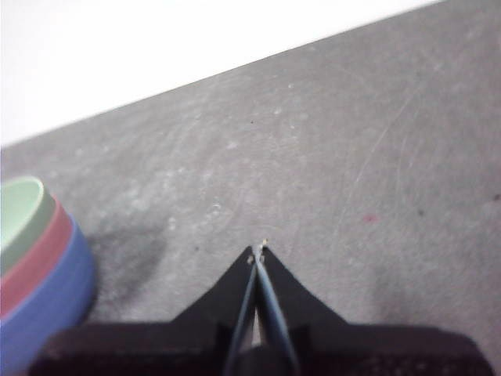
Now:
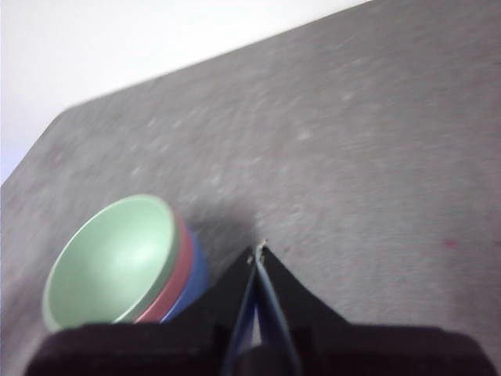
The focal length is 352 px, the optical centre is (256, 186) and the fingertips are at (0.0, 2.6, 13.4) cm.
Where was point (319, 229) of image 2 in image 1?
[235, 224]
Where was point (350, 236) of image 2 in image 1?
[267, 226]
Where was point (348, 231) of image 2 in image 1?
[266, 222]
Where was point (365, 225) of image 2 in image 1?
[283, 213]
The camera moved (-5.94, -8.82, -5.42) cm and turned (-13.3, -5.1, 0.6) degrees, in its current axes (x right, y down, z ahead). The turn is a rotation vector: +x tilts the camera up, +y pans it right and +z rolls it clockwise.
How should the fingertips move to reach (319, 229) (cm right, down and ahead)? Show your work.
Match in image 1: (235, 224)
Lens distortion: small
With the camera's turn undone = (235, 224) rotated by (13.3, 5.1, -0.6) degrees = (266, 142)
Parallax in y = 142 - 229 = -87 px
Pixels from centre = 142 - 186 = -44 px
Depth = (focal length × move down - pixels from centre × move ahead) / parallax = (352 × (-8.82) - (-44) × (-5.42)) / (-87) = (-3104.64 - 238.48) / (-87) = -3343.12 / (-87) = 38.4 cm
Right of the camera = (x - centre x) × depth / focal length = (319 - 256) × 38.4 / 352 = 6.9 cm
Down from the camera = (y - centre y) × depth / focal length = (229 - 186) × 38.4 / 352 = 4.7 cm
From the fingertips = (right, down, depth) - fingertips = (6.9, 4.7, 38.4) - (0.0, 2.6, 13.4) = (6.9, 2.1, 25.0) cm
Between the fingers? no
